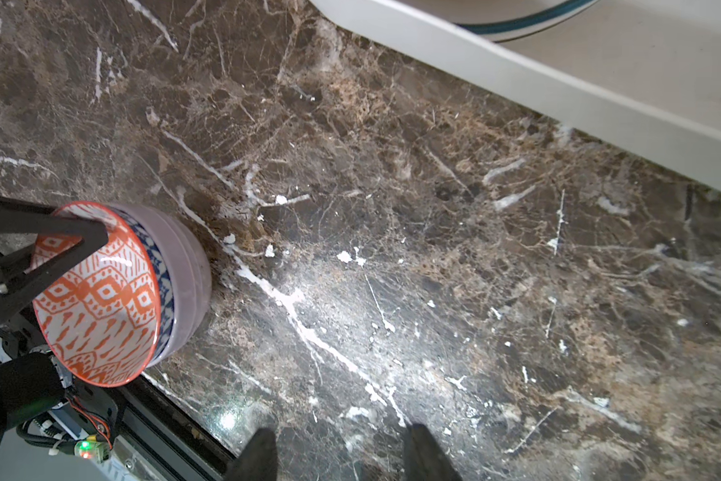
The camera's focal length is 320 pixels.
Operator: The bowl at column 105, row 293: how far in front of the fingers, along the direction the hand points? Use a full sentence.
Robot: For the fingertips to be even with the bowl at column 105, row 293, the arm must advance 0.166 metres.
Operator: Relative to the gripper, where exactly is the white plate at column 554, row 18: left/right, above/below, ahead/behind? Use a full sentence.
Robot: For the jaws to reach the white plate at column 554, row 18, they need to travel 0.095 metres to the right, 0.112 metres up and 0.107 metres forward.
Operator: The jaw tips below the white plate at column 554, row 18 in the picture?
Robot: Yes.
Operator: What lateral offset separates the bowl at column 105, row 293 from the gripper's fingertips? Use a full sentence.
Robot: Lining my fingers up with the bowl at column 105, row 293 takes a sideways move of 0.193 metres to the left.
